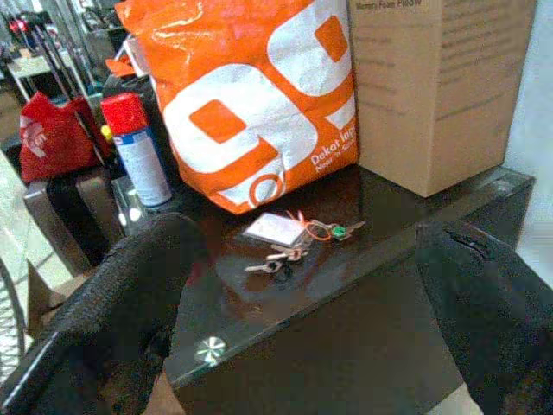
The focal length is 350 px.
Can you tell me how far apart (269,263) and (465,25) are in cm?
35.4

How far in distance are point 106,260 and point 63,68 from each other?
1.14 metres

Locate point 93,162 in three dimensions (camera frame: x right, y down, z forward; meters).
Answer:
(-0.554, -0.138, 1.046)

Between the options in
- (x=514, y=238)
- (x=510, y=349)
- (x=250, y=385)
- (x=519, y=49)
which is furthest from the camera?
(x=514, y=238)

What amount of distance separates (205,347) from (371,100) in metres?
0.41

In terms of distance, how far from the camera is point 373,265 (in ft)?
1.36

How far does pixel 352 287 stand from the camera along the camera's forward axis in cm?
40.1

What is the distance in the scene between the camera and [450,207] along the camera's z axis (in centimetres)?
48.4

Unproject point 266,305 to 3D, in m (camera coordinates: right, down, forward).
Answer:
(-0.015, 0.108, 0.395)

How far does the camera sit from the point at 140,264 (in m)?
0.07

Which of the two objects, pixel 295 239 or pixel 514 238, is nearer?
pixel 295 239

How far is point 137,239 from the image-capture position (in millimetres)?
78

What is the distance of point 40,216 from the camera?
95.7 cm

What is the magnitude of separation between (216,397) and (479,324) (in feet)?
1.15

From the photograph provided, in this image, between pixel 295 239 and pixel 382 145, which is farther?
pixel 382 145

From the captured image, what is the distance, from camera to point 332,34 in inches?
18.56

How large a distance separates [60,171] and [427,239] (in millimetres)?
1152

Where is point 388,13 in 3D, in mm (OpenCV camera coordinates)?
(135, -243, 434)

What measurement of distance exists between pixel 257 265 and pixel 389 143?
269mm

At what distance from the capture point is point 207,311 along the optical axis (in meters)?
0.40

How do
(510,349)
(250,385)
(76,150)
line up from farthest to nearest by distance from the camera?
(76,150) > (250,385) > (510,349)

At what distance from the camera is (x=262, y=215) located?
0.53m
